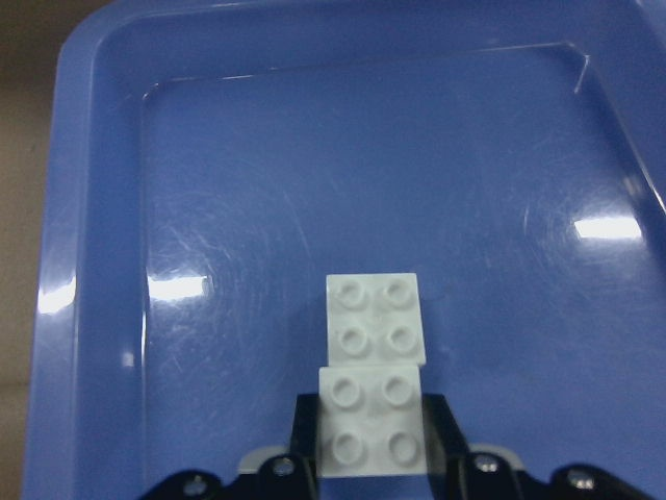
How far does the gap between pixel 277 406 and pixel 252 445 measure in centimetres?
1.5

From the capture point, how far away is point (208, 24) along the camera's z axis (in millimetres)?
210

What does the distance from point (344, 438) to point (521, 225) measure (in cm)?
11.4

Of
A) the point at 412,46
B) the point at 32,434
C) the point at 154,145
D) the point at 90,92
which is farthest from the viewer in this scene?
the point at 412,46

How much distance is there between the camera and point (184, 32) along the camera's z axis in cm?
21.1

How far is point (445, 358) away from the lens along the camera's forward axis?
0.582ft

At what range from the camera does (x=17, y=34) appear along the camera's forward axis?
0.235 m

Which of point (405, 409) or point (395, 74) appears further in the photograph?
point (395, 74)

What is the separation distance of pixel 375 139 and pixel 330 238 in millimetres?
53

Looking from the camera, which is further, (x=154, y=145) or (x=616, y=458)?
(x=154, y=145)

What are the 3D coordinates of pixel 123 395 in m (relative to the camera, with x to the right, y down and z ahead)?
(-0.072, 0.049, 0.165)

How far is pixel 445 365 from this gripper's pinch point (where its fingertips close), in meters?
0.037

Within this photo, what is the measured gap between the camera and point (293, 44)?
0.731 feet

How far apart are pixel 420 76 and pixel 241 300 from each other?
0.136 m

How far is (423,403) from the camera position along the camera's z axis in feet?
0.494

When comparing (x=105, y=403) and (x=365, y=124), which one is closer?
(x=105, y=403)

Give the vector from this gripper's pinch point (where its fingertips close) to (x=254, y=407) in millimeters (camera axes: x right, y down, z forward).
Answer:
(-40, -3, 9)

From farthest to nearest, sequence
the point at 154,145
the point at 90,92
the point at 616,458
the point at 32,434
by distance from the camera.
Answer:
the point at 154,145
the point at 90,92
the point at 616,458
the point at 32,434

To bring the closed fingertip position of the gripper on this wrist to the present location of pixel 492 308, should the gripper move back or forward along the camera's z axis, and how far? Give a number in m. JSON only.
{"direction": "forward", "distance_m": 0.026}

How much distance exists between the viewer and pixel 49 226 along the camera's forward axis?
0.543 ft

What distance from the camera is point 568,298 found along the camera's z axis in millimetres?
188

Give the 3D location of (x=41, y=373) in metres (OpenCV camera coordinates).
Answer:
(-0.089, 0.037, 0.146)

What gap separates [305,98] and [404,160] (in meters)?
0.055

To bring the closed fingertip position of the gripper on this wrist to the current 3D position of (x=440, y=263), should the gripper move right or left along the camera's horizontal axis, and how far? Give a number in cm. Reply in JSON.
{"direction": "right", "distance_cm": 3.0}

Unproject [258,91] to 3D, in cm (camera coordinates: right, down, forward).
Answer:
(-3.6, -7.4, 22.5)

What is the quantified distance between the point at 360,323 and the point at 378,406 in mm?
27

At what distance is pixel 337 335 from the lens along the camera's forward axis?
157 mm
